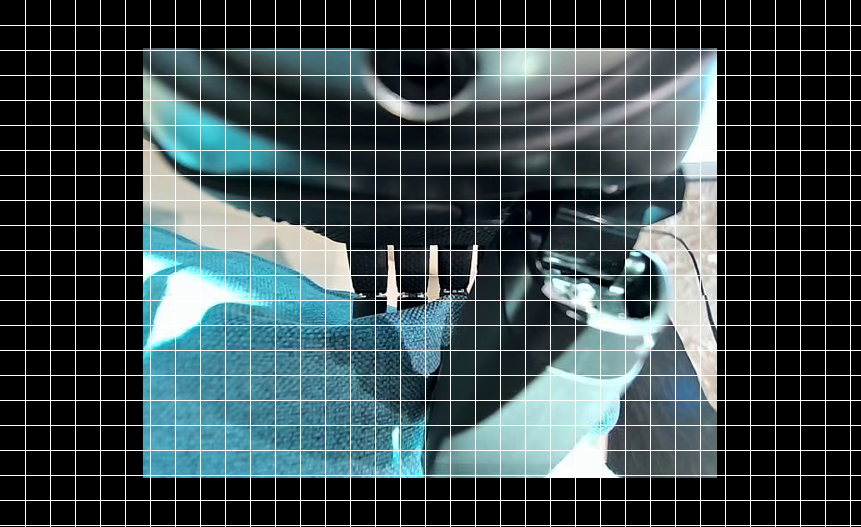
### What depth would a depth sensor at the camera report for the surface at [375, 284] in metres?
About 0.139 m.

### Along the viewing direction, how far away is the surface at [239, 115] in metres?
0.047 m, roughly.

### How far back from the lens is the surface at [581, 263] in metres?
The camera is 0.064 m from the surface at [581, 263].

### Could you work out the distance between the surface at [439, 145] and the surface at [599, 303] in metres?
About 0.048 m.

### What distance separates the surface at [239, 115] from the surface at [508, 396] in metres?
~0.079 m

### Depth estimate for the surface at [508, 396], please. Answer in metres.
Roughly 0.065 m.

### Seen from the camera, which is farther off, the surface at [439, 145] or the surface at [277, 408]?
The surface at [277, 408] is the farther one.

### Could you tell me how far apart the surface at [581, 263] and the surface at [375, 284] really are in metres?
0.100 m

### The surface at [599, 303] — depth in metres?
Depth: 0.061 m.

